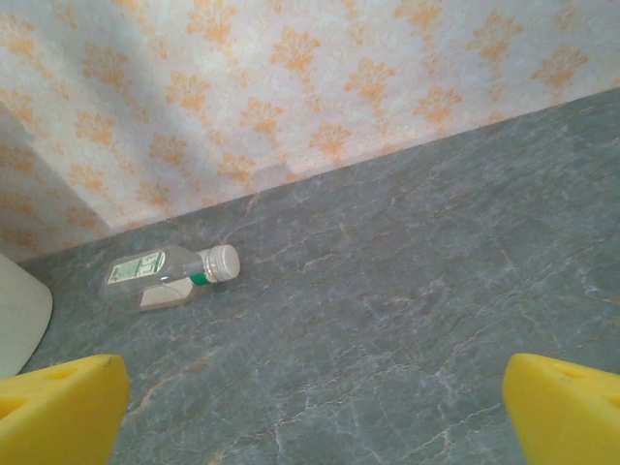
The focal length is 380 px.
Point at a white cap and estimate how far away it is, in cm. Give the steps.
Position in the image: (223, 266)
Edge pixels: (215, 246), (227, 280)
Span in the image = √((227 − 215)² + (280 − 246)²) = 36 px
Real span ≈ 4.0 cm
Depth = focal length × real span ÷ span in the image = 380 × 4.0 ÷ 36 = 42.2 cm
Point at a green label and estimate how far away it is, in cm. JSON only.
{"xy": [147, 265], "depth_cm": 43.5}
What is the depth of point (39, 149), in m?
0.518
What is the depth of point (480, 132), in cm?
47.0
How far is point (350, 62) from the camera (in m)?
0.435
